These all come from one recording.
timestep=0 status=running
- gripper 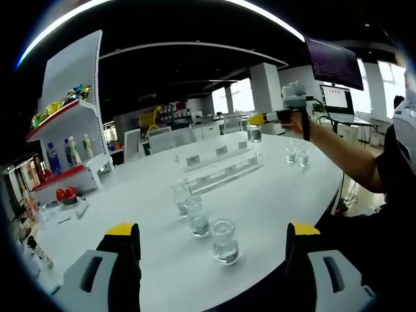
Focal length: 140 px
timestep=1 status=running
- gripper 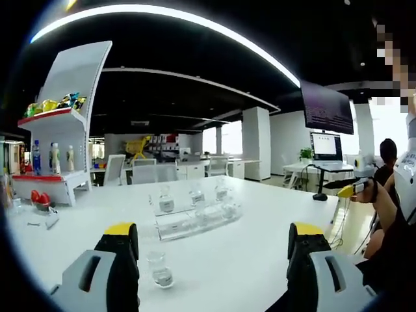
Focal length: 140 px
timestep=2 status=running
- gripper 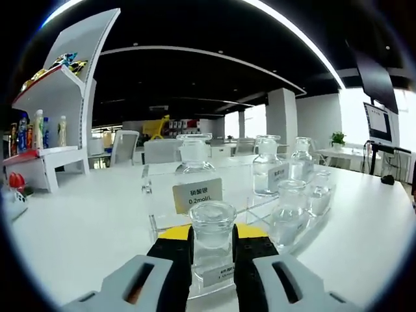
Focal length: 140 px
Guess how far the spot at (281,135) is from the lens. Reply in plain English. I'd say 381.6 centimeters.
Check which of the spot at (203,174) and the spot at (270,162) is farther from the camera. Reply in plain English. Probably the spot at (270,162).
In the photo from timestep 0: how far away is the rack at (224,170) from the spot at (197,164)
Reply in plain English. It comes to 10.0 centimeters.
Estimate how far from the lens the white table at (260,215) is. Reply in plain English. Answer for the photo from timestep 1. The camera is 53.1 centimeters from the white table at (260,215).
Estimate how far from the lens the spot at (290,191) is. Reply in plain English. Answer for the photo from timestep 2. It's roughly 15.1 centimeters from the lens.
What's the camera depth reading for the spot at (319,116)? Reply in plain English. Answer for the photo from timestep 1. About 71.0 centimeters.
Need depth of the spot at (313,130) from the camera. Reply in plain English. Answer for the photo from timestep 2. Roughly 385.5 centimeters.
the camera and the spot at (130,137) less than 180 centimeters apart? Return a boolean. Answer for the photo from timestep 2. true
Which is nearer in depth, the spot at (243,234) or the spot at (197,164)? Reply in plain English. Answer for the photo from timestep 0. It looks like the spot at (243,234) is nearer.
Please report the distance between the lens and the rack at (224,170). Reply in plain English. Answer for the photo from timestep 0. Roughly 49.1 centimeters from the viewpoint.
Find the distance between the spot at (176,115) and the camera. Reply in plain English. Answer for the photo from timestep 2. Roughly 566.2 centimeters from the viewpoint.
